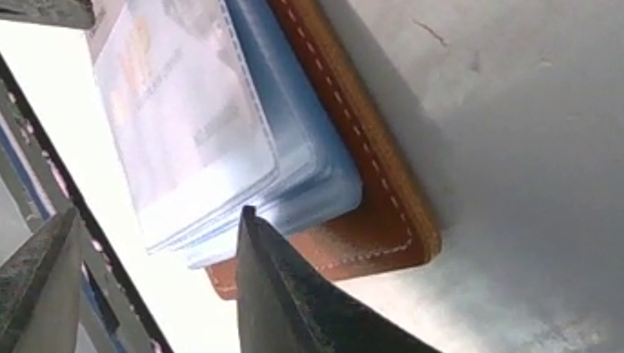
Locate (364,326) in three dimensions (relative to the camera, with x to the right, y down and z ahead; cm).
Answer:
(0.6, 1.7, 9.5)

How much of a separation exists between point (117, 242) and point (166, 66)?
0.169m

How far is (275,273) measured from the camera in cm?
11.1

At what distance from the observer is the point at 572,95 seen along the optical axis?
96 millimetres

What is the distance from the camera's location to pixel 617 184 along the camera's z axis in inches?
3.83

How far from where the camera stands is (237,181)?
0.460 ft

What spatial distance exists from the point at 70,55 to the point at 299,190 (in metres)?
0.142

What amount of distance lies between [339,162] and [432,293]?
29mm

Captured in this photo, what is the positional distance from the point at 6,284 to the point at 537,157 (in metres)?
0.070

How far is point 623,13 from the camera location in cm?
8.6

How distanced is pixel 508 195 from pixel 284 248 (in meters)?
0.033

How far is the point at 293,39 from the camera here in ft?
0.417

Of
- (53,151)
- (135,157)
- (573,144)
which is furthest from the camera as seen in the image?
(53,151)

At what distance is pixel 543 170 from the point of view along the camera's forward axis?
0.105 metres

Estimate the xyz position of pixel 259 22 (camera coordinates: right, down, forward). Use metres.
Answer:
(-0.009, -0.025, 0.126)

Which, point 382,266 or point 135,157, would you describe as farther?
point 135,157

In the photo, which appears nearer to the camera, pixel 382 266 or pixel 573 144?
pixel 573 144

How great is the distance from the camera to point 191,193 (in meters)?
0.158

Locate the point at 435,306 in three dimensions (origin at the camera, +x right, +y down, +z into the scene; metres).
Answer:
(0.020, 0.022, 0.140)

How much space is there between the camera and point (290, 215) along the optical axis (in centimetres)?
13.9

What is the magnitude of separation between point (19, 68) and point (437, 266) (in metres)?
0.239

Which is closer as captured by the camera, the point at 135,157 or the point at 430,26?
the point at 430,26

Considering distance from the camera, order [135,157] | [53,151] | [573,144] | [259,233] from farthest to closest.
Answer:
[53,151]
[135,157]
[259,233]
[573,144]
